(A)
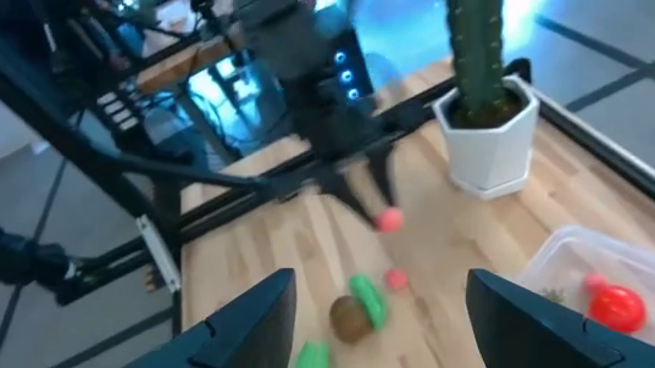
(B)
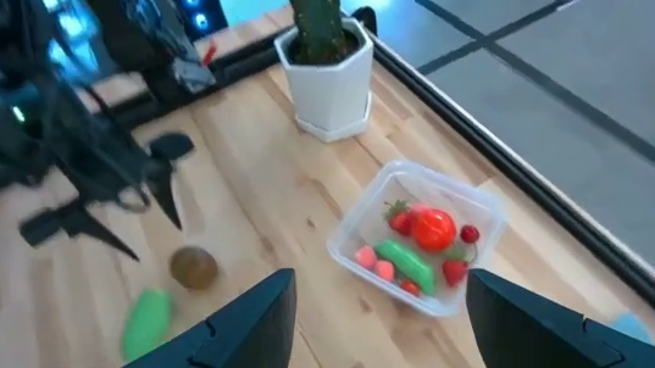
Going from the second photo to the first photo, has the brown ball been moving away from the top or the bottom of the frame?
the top
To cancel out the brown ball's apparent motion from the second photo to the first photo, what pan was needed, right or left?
right
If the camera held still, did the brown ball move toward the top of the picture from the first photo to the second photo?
yes
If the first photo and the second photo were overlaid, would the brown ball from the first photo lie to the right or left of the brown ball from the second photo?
right
